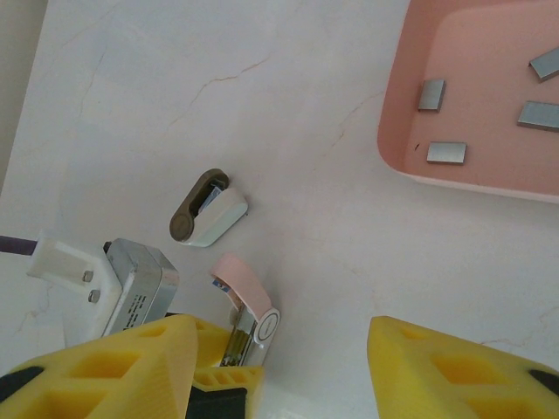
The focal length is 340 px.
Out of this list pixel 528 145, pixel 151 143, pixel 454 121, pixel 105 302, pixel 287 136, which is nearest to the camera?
pixel 105 302

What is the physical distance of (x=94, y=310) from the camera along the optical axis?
14.7cm

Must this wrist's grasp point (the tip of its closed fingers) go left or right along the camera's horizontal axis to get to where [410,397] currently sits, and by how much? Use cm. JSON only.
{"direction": "right", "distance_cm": 2.4}

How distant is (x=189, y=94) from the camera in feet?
1.124

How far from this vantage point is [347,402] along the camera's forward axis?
212 millimetres

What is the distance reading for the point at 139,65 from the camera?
39.9 cm

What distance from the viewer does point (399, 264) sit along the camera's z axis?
0.212 metres

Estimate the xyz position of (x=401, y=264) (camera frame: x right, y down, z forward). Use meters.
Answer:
(0.076, 0.034, 0.211)

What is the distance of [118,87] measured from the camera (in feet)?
1.357

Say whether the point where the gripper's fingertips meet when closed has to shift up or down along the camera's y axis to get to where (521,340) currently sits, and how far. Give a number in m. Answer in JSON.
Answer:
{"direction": "down", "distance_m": 0.033}

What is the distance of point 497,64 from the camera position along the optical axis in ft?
0.663

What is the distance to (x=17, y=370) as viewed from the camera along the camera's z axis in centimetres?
6.3

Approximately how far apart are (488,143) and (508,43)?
0.062 metres

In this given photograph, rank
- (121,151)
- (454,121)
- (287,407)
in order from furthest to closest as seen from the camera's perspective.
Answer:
1. (121,151)
2. (287,407)
3. (454,121)

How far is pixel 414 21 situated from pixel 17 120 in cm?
69.1

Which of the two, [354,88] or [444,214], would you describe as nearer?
[444,214]

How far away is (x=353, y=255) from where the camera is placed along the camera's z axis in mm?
228

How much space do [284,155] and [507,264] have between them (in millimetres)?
164

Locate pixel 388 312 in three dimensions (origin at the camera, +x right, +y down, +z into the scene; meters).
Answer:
(0.068, 0.063, 0.210)

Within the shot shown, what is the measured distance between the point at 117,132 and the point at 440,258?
1.193ft

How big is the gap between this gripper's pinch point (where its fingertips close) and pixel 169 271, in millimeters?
84

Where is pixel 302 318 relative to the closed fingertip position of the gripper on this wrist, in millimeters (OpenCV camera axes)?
(16, 42, 144)

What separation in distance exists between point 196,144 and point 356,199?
0.552 feet

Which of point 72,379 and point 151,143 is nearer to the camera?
point 72,379

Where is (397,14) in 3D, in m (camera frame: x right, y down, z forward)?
(0.086, -0.139, 0.243)

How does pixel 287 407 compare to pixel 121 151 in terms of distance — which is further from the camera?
pixel 121 151

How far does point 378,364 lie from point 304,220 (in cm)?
16.9
